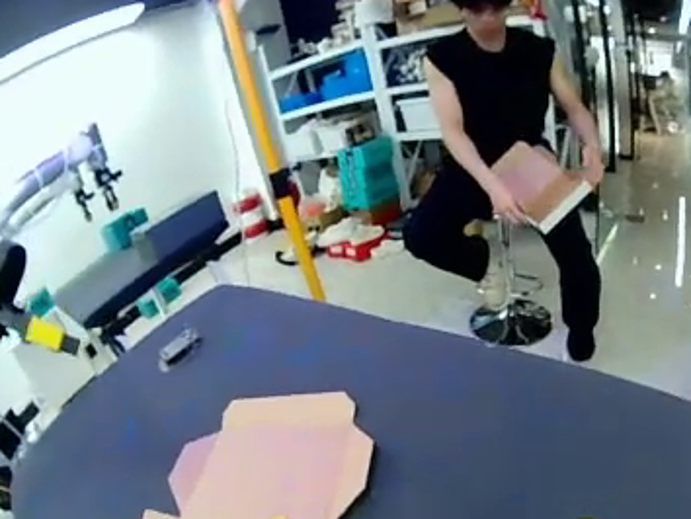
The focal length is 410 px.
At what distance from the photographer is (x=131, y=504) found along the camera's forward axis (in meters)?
0.417

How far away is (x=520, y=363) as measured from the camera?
444mm

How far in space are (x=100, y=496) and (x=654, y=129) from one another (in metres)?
5.765

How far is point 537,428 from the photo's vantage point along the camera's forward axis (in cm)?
35.1

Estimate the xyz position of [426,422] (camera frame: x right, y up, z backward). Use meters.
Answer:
(0.085, -0.174, -0.406)

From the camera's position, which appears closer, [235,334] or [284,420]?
[284,420]

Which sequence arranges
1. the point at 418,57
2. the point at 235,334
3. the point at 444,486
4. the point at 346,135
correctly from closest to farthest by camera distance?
the point at 444,486
the point at 235,334
the point at 418,57
the point at 346,135

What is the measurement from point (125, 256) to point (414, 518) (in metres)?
1.913

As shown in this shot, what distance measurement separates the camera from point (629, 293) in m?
1.667

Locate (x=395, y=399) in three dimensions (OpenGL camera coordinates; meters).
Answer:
(0.057, -0.162, -0.454)

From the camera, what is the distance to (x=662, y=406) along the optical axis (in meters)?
0.316

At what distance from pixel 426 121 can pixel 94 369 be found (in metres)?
2.815

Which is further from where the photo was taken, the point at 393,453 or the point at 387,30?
the point at 387,30

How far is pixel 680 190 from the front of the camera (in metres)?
2.780

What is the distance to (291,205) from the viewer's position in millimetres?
1129

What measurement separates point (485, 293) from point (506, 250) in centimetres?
20.2

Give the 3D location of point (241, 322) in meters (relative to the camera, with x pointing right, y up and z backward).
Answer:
(-0.199, -0.111, -0.754)

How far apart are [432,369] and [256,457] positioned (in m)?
0.240

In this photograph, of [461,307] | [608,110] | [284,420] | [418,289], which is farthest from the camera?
[608,110]

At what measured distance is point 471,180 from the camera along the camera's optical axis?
1216 mm

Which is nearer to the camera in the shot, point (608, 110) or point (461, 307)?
point (461, 307)

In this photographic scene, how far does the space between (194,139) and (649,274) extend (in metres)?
3.541

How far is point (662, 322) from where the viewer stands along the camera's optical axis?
1.411 metres
